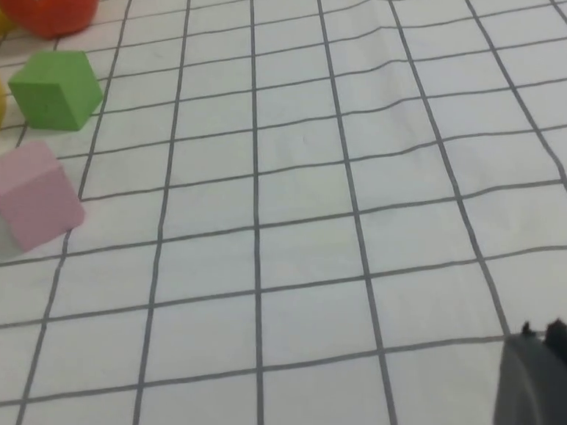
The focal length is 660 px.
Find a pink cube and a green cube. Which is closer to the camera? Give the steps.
Pink cube: pixel (31, 191), depth ≈ 32.2 cm
Green cube: pixel (54, 85), depth ≈ 38.9 cm
Comparison: 32.2 < 38.9
Closer: pink cube
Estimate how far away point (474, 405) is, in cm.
24.4
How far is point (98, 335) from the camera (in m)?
0.29
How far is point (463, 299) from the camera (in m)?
0.28
